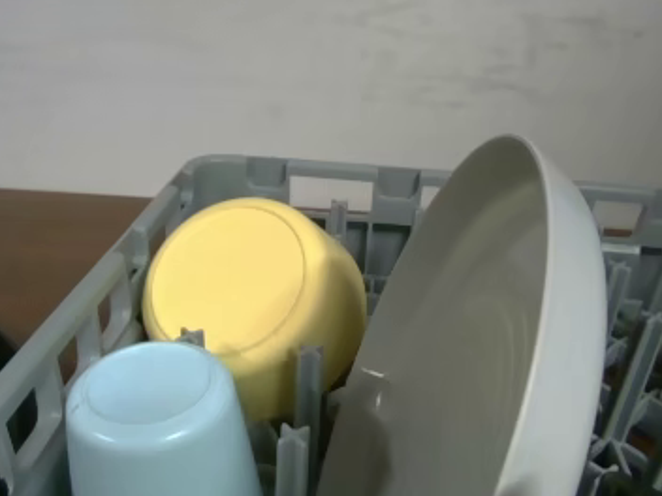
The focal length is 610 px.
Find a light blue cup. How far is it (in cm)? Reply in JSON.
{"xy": [164, 481], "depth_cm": 18.8}
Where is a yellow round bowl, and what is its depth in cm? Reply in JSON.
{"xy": [252, 279], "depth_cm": 29.5}
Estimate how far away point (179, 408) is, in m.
0.192
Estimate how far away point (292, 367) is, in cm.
28.0
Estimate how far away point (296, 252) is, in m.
0.300
